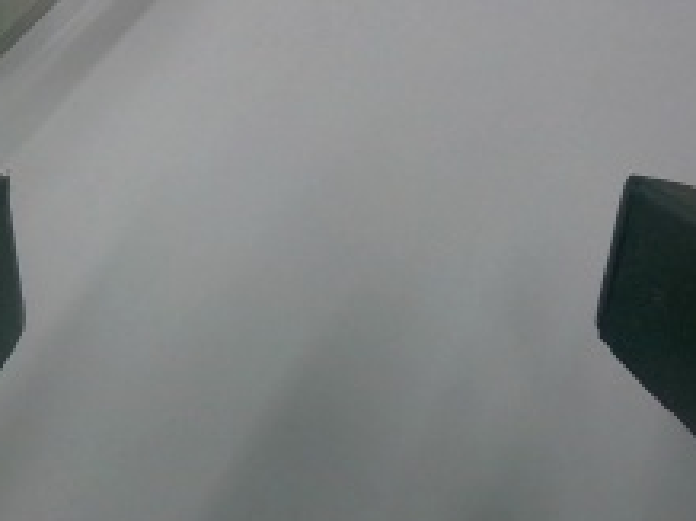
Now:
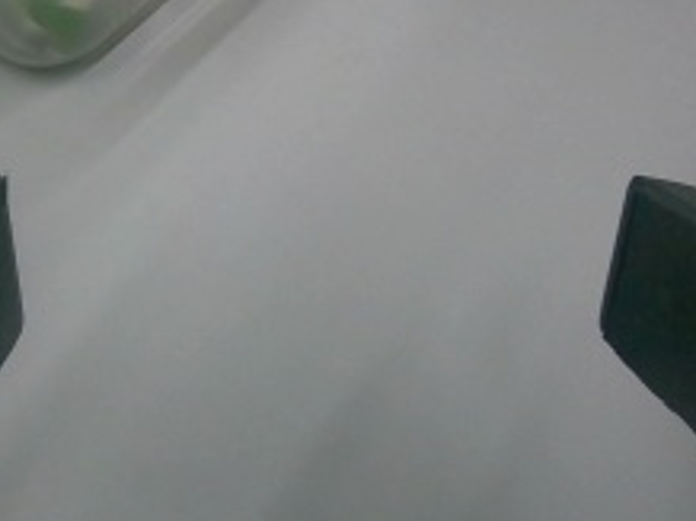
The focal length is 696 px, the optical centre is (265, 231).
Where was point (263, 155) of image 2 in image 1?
[176, 155]
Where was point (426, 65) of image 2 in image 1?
[351, 43]
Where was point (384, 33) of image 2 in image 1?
[306, 10]
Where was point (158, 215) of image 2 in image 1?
[62, 232]
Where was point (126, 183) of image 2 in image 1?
[27, 197]
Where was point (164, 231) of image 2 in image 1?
[69, 250]
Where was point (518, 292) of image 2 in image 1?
[453, 297]
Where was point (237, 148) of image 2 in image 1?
[148, 150]
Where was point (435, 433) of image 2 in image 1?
[365, 465]
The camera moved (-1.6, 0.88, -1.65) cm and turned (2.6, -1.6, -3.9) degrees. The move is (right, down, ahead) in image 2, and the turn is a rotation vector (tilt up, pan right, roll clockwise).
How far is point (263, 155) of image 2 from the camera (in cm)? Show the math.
Match in image 1: (176, 155)
Lens distortion: small
Corrected for the turn = (176, 155) rotated by (-2.6, 1.6, 3.9) degrees = (200, 182)
Shift in x = 200 - 263 = -63 px
Pixels from centre = 200 - 265 = -65 px
Depth = (focal length * move right - pixels from centre * move ahead) / shift = (696 * (-1.6) - (-65) * (-1.65)) / (-63) = (-1113.6 - 107.25) / (-63) = -1220.85 / (-63) = 19.4 cm
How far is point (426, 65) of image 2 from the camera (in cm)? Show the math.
Match in image 1: (351, 43)
Lens distortion: small
Corrected for the turn = (351, 43) rotated by (-2.6, 1.6, 3.9) degrees = (381, 83)
Shift in x = 381 - 426 = -45 px
Pixels from centre = 381 - 265 = 116 px
Depth = (focal length * move right - pixels from centre * move ahead) / shift = (696 * (-1.6) - 116 * (-1.65)) / (-45) = (-1113.6 - (-191.4)) / (-45) = -922.2 / (-45) = 20.5 cm
